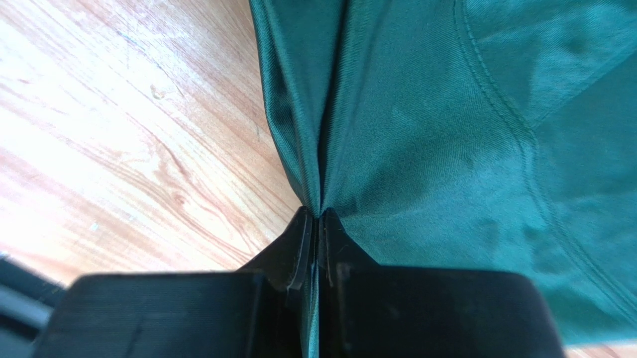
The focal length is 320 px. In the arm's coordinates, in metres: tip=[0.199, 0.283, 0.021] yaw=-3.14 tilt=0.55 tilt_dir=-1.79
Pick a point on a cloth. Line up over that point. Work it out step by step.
Cloth: at (452, 103)
Spot straight below the gripper: (311, 207)
Gap right in the picture ~ 0.066 m
Gap up in the picture ~ 0.048 m
Picture right, in the arm's axes = (cos(yaw), sin(yaw)) = (cos(-3.14), sin(-3.14)) = (-1.000, -0.002)
Picture up, in the arm's axes = (-sin(yaw), cos(yaw)) = (0.002, -1.000)
Move = gap right * picture right + gap up * picture up = 0.066 * (-1.000, -0.002) + 0.048 * (0.002, -1.000) = (-0.066, -0.048) m
Target = tip + move = (0.199, 0.283) + (-0.066, -0.048) = (0.133, 0.235) m
Length of the move = sqrt((-0.066)**2 + (-0.048)**2) = 0.082 m
Lined up already (within 0.02 m)? 0.082 >= 0.02, so no
